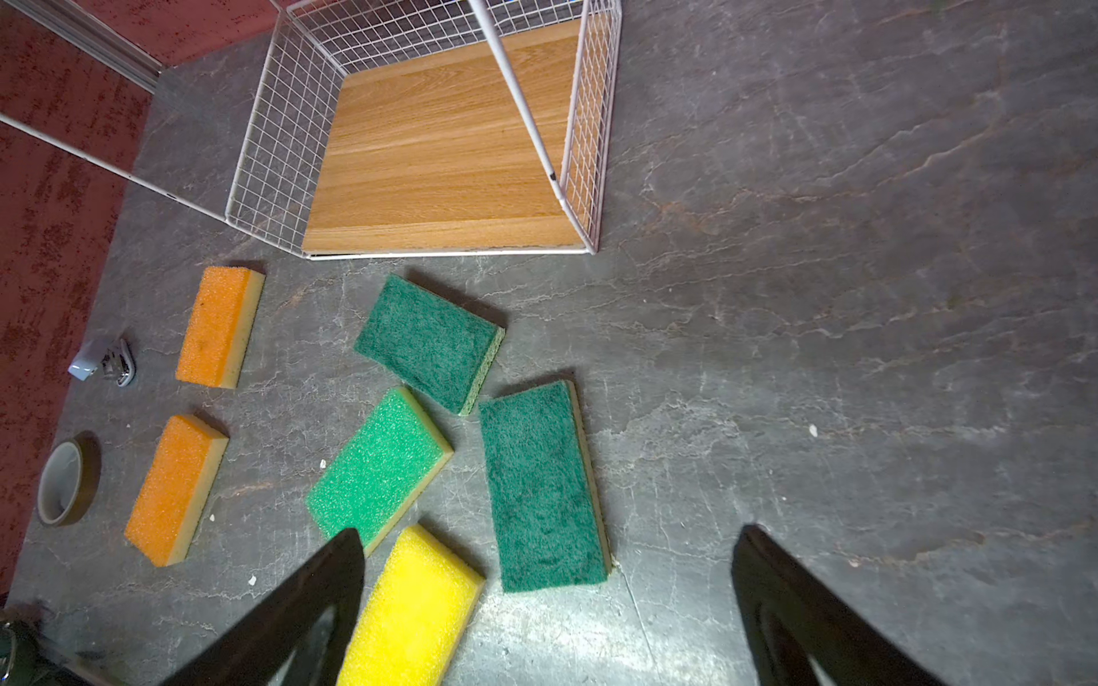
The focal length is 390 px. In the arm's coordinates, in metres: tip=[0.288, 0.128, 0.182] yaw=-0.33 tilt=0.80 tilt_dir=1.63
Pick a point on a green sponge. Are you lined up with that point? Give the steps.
Green sponge: pixel (546, 518)
Where the gripper would land if lowered straight down: (637, 485)
Error right in the picture ≈ -0.055 m
Error up in the picture ≈ -0.019 m
Picture right, in the arm's axes = (cos(yaw), sin(yaw)) = (cos(-0.33), sin(-0.33)) = (0.946, -0.324)
Picture up, in the arm's axes = (-sin(yaw), cos(yaw)) = (0.324, 0.946)
Move = error right × picture right + error up × picture up = -0.055 × (0.946, -0.324) + (-0.019) × (0.324, 0.946) = (-0.058, 0.000) m
New position = tip + move = (0.288, 0.128) + (-0.058, 0.000) = (0.230, 0.128) m
Distance to move = √((-0.058)² + 0.000²) = 0.058 m
Lined up (within 0.02 m)? 0.058 ≥ 0.02, so no
